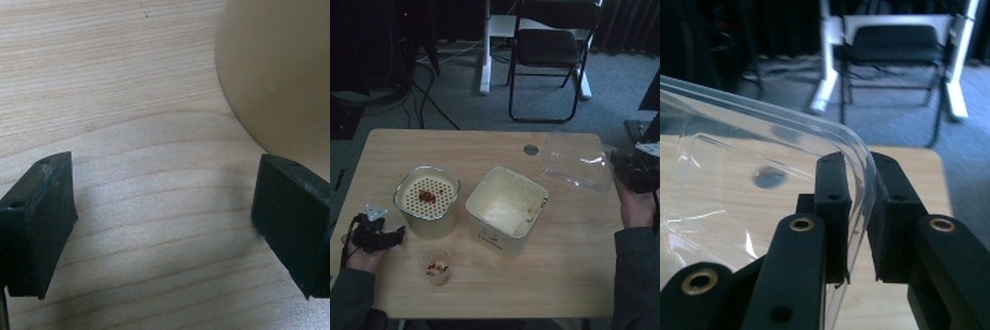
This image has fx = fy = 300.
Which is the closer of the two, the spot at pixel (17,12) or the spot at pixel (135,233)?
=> The spot at pixel (135,233)
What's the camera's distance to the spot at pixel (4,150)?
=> 12.0 cm
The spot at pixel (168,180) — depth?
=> 12.4 cm
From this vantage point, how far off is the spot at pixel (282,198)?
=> 8.7 cm
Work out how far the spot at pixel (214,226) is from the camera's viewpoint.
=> 11.9 cm
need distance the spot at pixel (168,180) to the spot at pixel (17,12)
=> 12.0 cm
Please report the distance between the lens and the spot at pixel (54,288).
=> 10.4 cm
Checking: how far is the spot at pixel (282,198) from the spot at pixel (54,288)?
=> 8.2 cm
